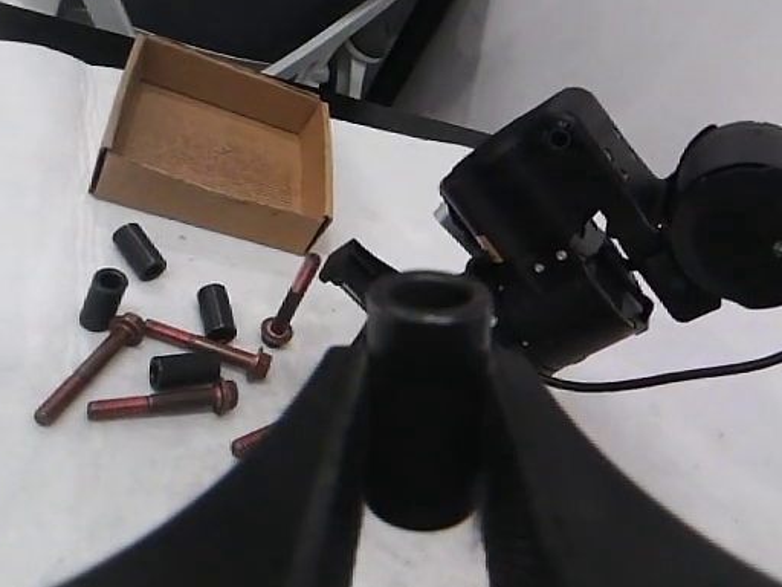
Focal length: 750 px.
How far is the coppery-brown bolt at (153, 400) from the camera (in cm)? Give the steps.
Physical size ≈ 7.2 cm
Edge pixels: (88, 404), (236, 397)
Size in pixels = √((236 - 88)² + (404 - 397)²) = 148 px
Distance = focal length · physical size / size in pixels = 750 · 7.2 / 148 = 36.5 cm
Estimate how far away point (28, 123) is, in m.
0.504
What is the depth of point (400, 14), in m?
1.717
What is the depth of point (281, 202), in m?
0.566
